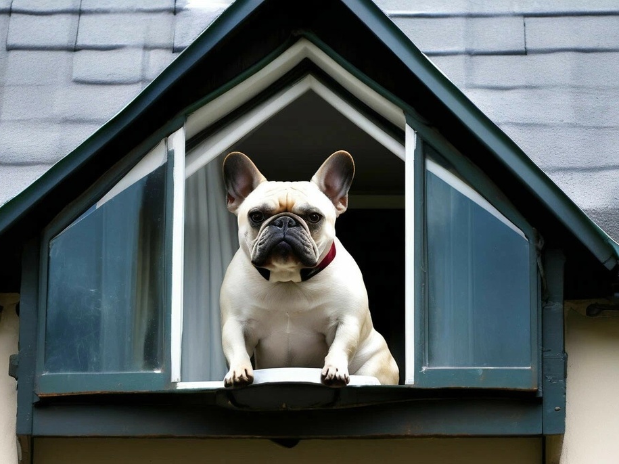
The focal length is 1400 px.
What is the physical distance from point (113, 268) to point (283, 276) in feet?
2.73

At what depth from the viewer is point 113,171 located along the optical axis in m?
6.72

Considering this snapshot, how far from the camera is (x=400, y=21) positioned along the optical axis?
306 inches

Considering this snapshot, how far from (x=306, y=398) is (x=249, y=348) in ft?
1.31

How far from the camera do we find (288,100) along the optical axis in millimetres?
7038

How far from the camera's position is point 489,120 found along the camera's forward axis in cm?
640

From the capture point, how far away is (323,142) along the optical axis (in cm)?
821

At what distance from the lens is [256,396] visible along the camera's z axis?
6.29 meters

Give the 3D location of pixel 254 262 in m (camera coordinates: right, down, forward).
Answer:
(-0.24, 0.13, 6.27)

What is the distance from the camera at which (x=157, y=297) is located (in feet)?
21.5

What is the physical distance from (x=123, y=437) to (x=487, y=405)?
172cm

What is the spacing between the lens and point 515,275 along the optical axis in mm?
6523

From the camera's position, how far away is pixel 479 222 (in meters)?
6.59

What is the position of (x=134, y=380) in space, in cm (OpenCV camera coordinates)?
(-80, 68, 643)

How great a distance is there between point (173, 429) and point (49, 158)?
5.22 ft

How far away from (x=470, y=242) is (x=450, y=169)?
364mm

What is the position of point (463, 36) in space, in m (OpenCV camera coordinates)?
(0.84, -1.07, 7.67)

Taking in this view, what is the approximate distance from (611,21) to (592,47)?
226 mm
